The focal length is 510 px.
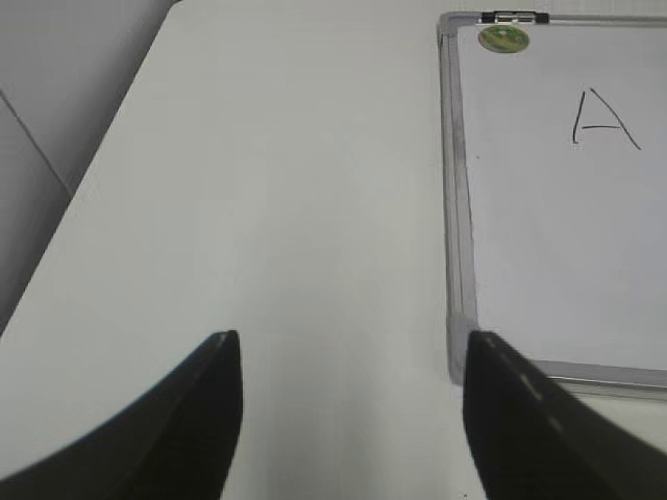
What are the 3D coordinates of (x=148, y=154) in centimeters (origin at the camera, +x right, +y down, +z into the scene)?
(-18.1, -7.7, 50.4)

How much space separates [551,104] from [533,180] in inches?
4.32

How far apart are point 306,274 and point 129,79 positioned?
0.39m

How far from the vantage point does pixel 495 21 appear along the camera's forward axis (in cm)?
61.1

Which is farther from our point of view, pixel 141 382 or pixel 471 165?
pixel 471 165

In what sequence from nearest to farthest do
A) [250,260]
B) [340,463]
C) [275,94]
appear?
[340,463], [250,260], [275,94]

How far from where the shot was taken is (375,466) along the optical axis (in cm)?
31.9

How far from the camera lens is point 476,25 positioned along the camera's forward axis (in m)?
0.61

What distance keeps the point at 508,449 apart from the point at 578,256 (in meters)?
0.35

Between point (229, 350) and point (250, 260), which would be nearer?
point (229, 350)

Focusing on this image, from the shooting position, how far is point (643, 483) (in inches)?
2.49

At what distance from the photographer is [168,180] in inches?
18.92

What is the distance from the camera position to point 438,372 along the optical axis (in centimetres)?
35.3

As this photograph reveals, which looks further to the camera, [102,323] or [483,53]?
[483,53]

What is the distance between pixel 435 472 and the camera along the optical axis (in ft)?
1.03

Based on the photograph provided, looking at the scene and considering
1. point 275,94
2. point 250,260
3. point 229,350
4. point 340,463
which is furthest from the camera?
point 275,94

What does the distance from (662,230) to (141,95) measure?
0.52 meters

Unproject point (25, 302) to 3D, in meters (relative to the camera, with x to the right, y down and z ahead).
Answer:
(-0.242, 0.055, 0.406)

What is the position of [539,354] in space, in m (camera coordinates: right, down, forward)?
(0.142, 0.084, 0.356)

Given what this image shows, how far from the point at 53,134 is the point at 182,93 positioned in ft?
0.44

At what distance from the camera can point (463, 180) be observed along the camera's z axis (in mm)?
458

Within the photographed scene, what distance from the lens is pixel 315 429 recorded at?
1.095 feet

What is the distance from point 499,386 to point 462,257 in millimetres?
320
